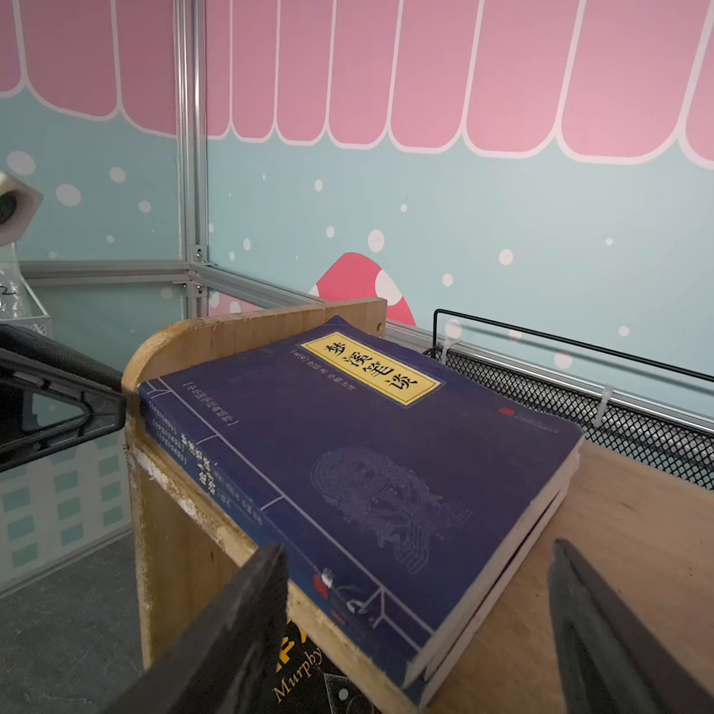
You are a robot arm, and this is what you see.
Estimate the left/right move needed to align the gripper with the yellow label at 353,358.

1.5 in left

Quick one: lateral offset from the jaws to the blue book at 365,459?

0.8 in left

Is the blue book at 365,459 beyond where the jaws end up after a 4 in advance along their pointing direction? Yes or no?

no

